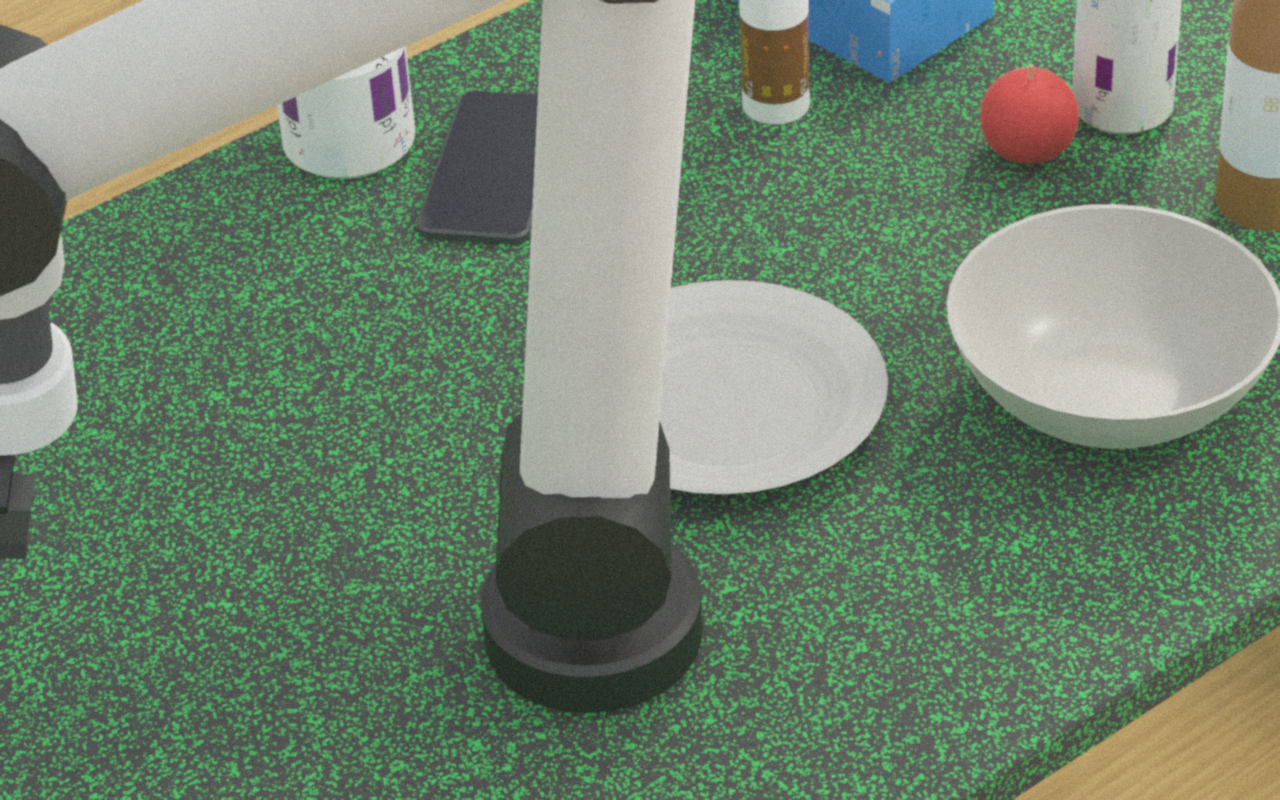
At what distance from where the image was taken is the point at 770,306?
1.94 meters

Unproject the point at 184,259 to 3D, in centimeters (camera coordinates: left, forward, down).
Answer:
(27.5, 202.2, -8.5)

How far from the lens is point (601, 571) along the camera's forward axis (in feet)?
5.47

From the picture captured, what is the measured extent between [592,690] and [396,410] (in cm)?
27.2

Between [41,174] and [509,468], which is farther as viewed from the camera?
[509,468]

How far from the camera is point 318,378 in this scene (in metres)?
1.93

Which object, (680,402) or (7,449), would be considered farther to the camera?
(680,402)

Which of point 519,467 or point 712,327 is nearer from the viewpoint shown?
point 519,467

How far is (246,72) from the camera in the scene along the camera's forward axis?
4.834 ft

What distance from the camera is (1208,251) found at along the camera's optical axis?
1.90 m

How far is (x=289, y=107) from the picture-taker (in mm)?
2047

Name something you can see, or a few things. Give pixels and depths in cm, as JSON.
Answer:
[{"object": "phone", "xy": [484, 172], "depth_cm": 206.0}, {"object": "plate", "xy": [763, 386], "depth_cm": 190.4}]

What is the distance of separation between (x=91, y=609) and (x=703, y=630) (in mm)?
330

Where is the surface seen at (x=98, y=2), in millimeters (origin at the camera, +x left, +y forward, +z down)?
(538, 3323, -395)

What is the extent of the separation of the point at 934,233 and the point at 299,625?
47.7 cm

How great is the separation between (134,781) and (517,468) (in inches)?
9.95

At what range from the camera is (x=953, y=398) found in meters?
1.90

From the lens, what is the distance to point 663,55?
1484 mm
